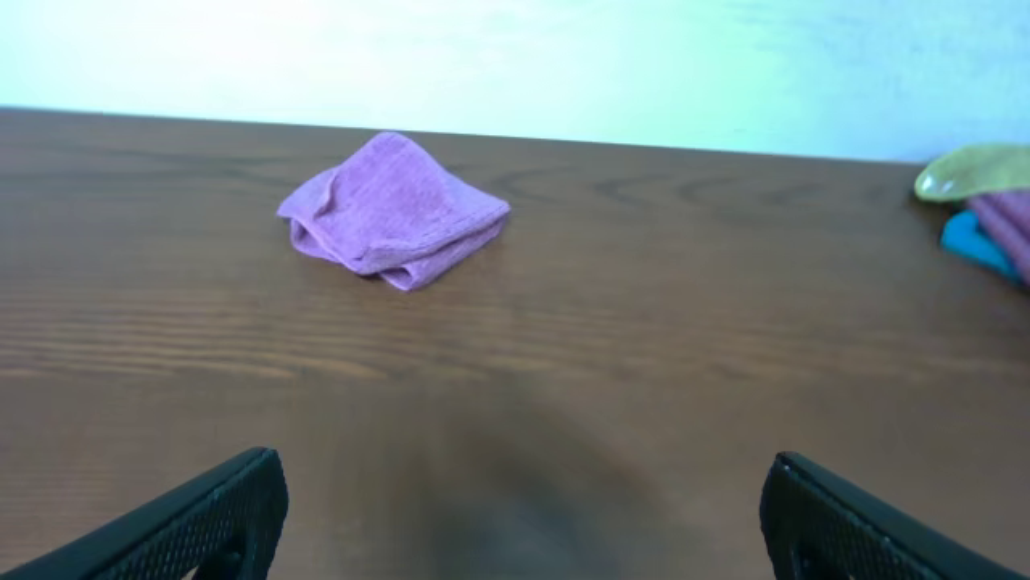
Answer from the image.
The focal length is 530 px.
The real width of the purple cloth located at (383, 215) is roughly 5.7 inches.
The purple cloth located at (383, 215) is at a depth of 17.1 inches.
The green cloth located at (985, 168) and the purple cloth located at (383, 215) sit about 26.5 inches from each other.
